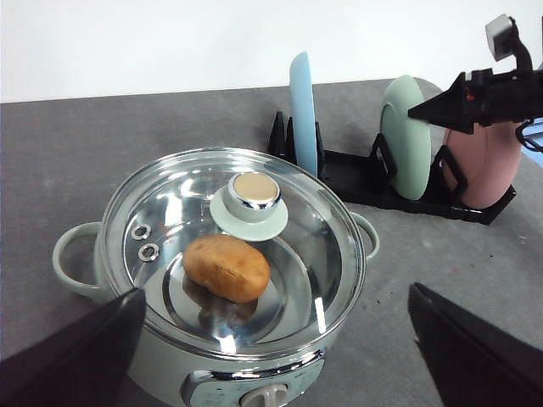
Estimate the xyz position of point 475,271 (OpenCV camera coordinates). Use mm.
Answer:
(300, 107, 603)

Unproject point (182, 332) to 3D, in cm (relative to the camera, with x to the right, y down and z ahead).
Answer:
(-7.4, 9.7, 28.8)

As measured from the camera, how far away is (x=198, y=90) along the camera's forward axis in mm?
792

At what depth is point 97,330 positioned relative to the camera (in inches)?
3.75

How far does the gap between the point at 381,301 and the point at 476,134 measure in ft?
1.009

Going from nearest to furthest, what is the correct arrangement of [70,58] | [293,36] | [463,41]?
[70,58]
[293,36]
[463,41]

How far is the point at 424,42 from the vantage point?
100.7 centimetres

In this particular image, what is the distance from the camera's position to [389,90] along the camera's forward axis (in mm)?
602

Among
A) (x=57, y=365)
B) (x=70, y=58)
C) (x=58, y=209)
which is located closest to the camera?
(x=57, y=365)

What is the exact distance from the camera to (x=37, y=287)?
0.425 meters

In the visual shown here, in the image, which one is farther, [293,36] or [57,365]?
[293,36]

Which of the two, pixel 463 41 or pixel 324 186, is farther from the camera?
pixel 463 41

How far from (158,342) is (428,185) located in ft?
1.901

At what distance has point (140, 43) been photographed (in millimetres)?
677

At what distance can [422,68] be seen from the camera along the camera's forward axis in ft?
3.520

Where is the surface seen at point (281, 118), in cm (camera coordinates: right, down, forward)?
(-0.2, -14.3, 65.0)

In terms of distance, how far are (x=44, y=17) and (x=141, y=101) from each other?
0.191m

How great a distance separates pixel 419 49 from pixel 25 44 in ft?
2.887

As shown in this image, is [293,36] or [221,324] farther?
[293,36]

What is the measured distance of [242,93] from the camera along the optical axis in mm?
823

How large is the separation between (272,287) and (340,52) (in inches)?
25.73

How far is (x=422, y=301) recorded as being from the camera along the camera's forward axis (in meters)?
0.114

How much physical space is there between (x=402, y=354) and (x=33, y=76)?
27.18 inches
